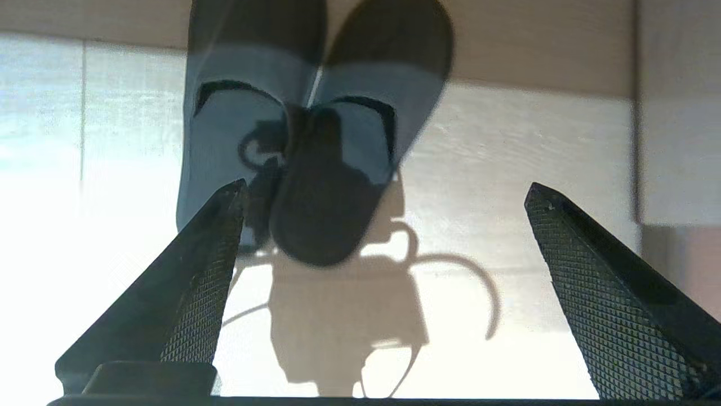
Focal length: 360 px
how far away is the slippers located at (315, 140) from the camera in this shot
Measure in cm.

Approximately 30.3 centimetres.

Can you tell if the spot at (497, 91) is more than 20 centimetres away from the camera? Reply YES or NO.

YES

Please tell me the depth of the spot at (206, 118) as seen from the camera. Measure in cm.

29.2 centimetres from the camera.

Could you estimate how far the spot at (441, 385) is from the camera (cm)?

That's 35.7 centimetres.

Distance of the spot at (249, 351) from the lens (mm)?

Estimated at 312 millimetres.

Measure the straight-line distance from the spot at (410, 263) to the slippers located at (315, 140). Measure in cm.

14.6 centimetres

